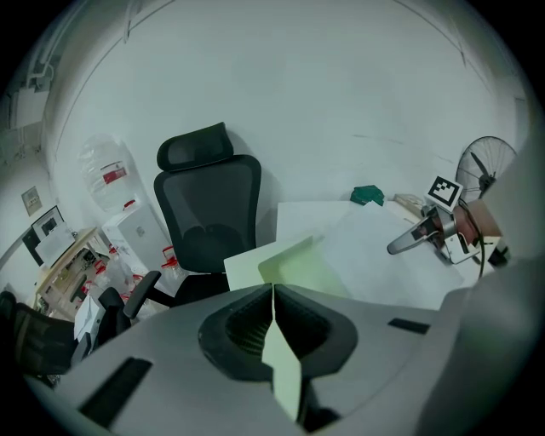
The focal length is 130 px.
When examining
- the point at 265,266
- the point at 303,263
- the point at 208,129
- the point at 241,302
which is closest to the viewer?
the point at 241,302

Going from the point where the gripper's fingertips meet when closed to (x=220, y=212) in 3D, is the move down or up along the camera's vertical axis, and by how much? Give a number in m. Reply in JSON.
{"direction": "up", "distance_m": 0.078}

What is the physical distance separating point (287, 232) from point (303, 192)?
0.294m

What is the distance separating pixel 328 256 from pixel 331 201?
0.371 m

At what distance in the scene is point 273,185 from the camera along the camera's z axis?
61.8cm

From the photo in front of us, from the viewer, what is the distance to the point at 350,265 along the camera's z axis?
0.283 m

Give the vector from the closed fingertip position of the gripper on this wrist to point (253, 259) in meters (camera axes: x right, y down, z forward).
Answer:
(-0.047, 0.032, 0.147)

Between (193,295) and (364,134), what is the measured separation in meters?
1.161

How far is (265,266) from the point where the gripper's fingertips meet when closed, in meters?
0.159

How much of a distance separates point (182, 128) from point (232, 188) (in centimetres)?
41.7

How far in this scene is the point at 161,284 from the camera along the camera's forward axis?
0.726m

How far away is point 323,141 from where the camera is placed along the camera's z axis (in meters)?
0.505

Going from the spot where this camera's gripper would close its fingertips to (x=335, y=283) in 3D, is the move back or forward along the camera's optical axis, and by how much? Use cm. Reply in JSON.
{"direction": "forward", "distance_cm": 14.4}

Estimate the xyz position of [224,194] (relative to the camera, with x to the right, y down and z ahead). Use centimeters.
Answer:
(-20.4, -10.0, 52.2)

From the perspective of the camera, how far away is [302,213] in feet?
1.707

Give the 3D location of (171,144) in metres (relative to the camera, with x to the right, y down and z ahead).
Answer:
(-0.452, -0.332, 0.442)

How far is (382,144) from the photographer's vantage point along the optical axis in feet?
1.559

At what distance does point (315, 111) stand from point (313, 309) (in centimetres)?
65.3

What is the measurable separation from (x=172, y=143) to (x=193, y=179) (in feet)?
0.664

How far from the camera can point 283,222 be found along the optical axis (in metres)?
0.473

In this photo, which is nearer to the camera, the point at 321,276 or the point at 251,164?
the point at 321,276

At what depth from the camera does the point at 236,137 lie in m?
0.509

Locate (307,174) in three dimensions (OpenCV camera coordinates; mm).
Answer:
(169, -206, 585)

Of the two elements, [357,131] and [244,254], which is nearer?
[244,254]

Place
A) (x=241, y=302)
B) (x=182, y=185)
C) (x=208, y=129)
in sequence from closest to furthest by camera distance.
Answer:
(x=241, y=302) < (x=208, y=129) < (x=182, y=185)

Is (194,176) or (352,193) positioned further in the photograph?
(352,193)

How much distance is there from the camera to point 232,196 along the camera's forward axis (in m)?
0.524
